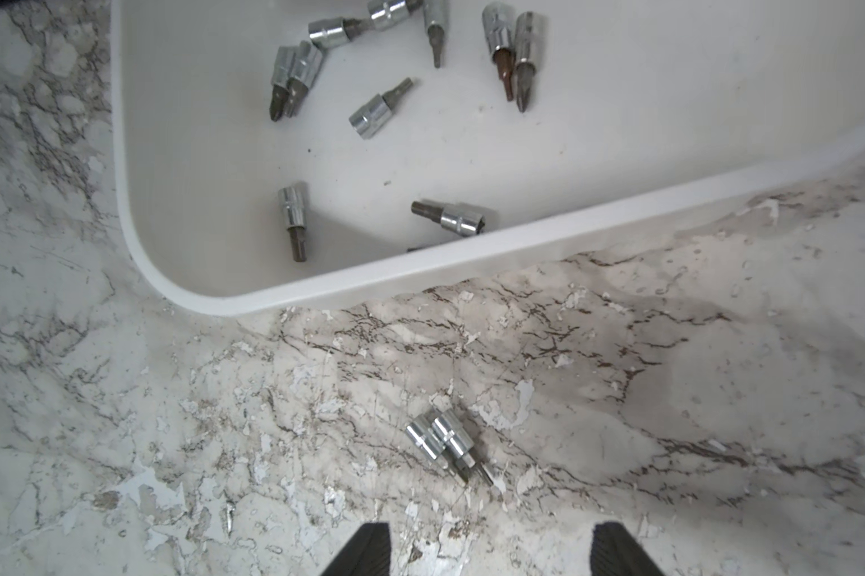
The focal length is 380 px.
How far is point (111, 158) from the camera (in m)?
0.222
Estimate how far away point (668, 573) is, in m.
0.142
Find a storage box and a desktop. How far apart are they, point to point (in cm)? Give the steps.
Storage box: pixel (668, 128), depth ≈ 15.2 cm
Desktop: pixel (172, 465), depth ≈ 19.6 cm
Offset in the image plane ≈ 27.5 cm
Depth offset = 19.6 − 15.2 = 4.4 cm
Total distance = √(offset in the image plane² + depth offset²) = √(27.5² + 4.4²) = 27.8 cm
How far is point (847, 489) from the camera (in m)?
0.132
